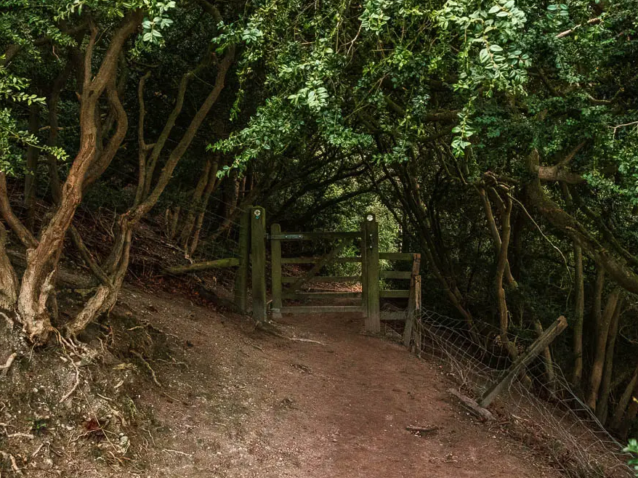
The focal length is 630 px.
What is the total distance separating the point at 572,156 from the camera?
15.8 ft

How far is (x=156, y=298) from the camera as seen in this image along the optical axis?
8.42m

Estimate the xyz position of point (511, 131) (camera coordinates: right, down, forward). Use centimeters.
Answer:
(141, -79, 464)

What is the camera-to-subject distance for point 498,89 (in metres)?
3.59

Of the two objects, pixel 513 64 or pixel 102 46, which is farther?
pixel 102 46

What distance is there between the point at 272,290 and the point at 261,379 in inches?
97.1

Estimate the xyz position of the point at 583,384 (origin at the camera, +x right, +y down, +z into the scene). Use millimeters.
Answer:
(4353, 2399, 10500)

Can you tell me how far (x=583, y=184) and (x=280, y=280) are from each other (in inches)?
175

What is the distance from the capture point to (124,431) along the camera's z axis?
16.3ft

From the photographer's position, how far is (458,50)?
169 inches

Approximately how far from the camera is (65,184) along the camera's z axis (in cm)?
534

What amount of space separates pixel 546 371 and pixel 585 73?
5.80 meters

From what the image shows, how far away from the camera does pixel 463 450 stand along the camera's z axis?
6129 mm

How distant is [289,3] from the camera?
463 centimetres

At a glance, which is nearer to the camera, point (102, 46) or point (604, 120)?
point (604, 120)

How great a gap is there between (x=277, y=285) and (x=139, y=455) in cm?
463

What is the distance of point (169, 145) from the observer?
10098mm

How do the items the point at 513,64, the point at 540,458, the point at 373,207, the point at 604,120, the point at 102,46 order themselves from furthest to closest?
the point at 373,207
the point at 102,46
the point at 540,458
the point at 604,120
the point at 513,64

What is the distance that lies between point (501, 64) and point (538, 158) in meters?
2.36

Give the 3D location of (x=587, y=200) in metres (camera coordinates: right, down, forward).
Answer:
(2.95, -0.42, 6.94)

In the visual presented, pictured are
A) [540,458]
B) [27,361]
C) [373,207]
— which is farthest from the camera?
[373,207]

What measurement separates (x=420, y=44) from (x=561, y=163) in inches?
57.5
